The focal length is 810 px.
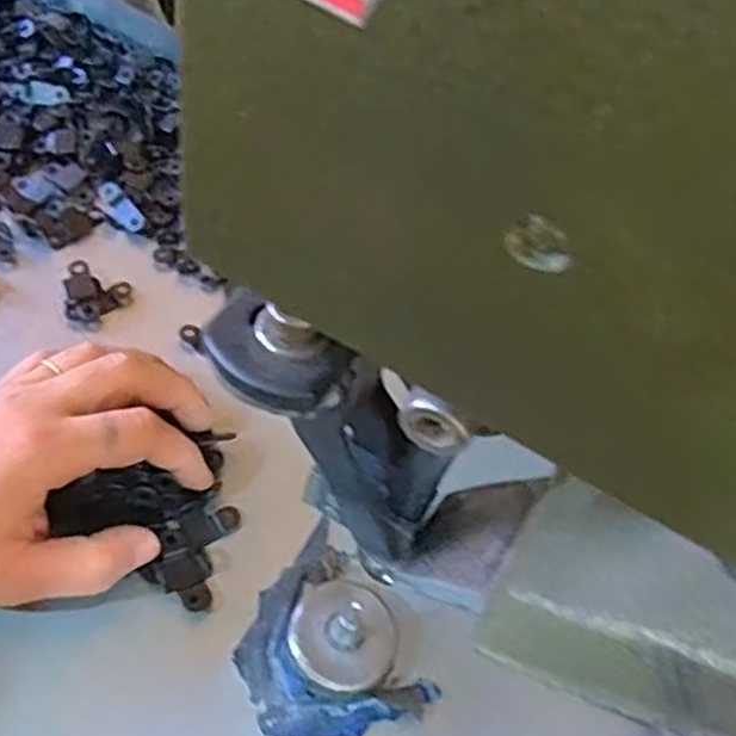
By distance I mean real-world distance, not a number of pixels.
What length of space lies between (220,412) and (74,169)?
173 millimetres

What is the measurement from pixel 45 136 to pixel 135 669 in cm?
29.0

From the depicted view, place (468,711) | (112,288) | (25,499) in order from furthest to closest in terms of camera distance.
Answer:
(112,288) > (468,711) > (25,499)

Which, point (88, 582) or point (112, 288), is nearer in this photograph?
point (88, 582)

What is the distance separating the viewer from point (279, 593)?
1.057ft

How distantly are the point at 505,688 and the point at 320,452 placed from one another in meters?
0.170

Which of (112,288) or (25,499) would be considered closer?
(25,499)

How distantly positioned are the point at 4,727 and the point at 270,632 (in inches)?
3.94

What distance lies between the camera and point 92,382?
300 millimetres

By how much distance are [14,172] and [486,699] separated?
13.69 inches

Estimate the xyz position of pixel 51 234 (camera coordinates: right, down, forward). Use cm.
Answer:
(-16.4, -6.9, 40.8)

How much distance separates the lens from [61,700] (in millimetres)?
288

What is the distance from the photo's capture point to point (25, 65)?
456 millimetres

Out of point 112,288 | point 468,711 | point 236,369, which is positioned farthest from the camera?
point 112,288

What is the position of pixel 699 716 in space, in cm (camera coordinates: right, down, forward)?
(4.9, 5.2, 12.5)

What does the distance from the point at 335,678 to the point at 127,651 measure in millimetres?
80

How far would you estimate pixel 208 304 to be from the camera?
40.2 centimetres

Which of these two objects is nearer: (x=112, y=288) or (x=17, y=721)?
(x=17, y=721)

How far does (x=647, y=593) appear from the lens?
13.7cm

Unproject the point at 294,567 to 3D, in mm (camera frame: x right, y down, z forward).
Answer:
(-31, 81, 329)

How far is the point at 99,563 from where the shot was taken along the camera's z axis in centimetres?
28.7

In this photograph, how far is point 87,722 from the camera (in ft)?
0.937

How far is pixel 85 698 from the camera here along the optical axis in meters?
0.290
